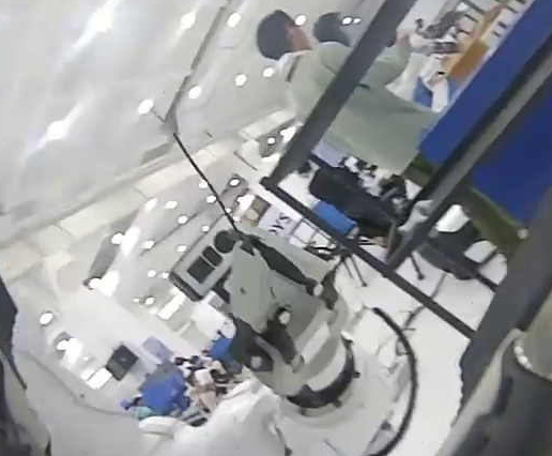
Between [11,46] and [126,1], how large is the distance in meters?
1.350

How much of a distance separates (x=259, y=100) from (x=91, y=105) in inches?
110.39

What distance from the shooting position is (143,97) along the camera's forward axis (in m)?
6.183

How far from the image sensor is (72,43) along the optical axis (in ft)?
15.390

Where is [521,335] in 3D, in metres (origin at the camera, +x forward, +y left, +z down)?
(0.082, -0.038, 0.016)

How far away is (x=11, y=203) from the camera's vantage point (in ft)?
17.839

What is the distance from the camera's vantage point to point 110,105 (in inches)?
226.36

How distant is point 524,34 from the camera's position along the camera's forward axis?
1370mm

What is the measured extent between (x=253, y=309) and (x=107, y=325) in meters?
5.993

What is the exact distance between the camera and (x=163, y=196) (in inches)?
272.78

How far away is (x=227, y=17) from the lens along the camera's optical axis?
645.3 centimetres

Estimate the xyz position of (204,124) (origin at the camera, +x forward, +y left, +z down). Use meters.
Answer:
(7.309, 0.936, -1.545)

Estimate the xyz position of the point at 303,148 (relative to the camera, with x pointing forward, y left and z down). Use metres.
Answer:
(1.338, -0.088, -0.217)

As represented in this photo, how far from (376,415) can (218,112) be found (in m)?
7.239

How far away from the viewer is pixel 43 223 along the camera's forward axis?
612.3 centimetres

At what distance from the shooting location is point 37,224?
238.07 inches
